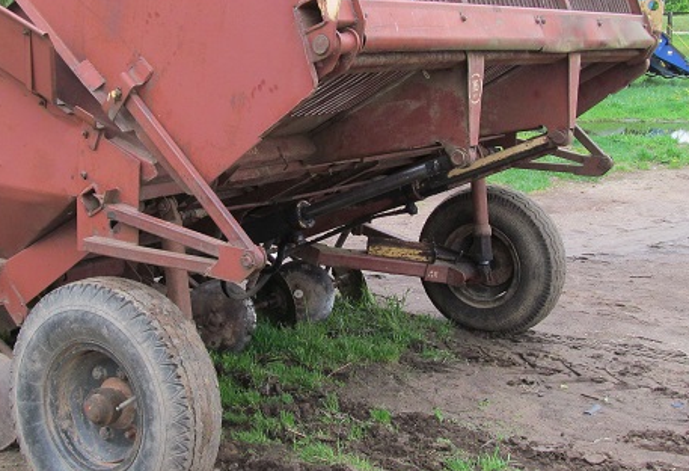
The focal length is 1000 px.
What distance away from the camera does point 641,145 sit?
518 inches

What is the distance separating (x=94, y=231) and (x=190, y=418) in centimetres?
80

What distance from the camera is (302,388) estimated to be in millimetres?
4783

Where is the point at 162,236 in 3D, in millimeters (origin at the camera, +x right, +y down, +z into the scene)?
(-627, 3, 3396)

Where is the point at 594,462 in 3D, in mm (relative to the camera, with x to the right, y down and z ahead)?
(977, 888, 4002)

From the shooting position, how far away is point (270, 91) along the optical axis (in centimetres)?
309

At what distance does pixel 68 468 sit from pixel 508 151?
8.49 feet

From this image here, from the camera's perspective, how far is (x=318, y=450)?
4.04m

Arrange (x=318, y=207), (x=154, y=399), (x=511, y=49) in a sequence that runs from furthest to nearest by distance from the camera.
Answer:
(x=318, y=207)
(x=511, y=49)
(x=154, y=399)

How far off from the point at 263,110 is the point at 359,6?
0.44 m

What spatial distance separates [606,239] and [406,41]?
18.5ft

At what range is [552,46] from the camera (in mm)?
4056

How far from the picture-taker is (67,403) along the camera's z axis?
3.59 metres

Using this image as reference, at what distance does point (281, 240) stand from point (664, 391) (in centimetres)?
199

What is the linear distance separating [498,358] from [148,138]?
266 centimetres

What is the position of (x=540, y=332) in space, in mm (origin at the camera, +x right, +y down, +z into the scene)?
(1131, 562, 5880)

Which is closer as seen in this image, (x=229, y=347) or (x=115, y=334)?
(x=115, y=334)

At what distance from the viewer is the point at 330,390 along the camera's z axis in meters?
4.80

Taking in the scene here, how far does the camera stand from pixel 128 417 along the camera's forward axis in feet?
11.1

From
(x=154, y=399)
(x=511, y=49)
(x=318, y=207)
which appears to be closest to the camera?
(x=154, y=399)

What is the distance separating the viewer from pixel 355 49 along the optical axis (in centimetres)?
296

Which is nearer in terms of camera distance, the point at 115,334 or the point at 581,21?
the point at 115,334
